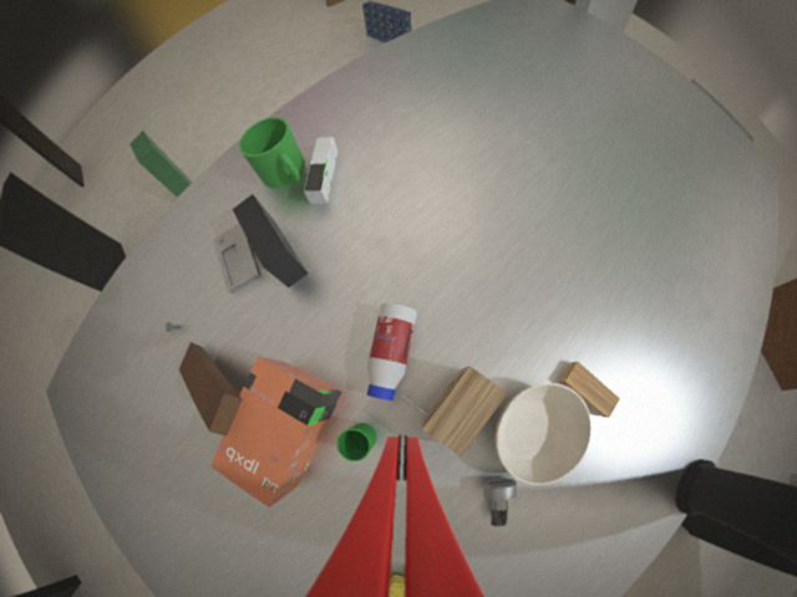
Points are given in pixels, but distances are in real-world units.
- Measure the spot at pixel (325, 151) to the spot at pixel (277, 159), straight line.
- ~0.071 metres
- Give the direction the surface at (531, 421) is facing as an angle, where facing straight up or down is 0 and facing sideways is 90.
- ~0°
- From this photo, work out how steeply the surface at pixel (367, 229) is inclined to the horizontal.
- ~0°
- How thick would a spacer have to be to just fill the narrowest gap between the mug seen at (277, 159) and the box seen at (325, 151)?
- ~0.012 metres
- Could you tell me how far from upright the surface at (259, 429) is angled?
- ~90°
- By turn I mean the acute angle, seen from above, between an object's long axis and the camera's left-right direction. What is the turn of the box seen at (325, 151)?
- ~87°
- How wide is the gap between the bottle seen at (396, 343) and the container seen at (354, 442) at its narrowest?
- ~0.034 metres
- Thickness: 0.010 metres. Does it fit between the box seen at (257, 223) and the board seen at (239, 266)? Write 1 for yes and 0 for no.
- 1
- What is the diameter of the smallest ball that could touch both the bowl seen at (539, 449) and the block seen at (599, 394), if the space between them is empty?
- ~0.016 metres
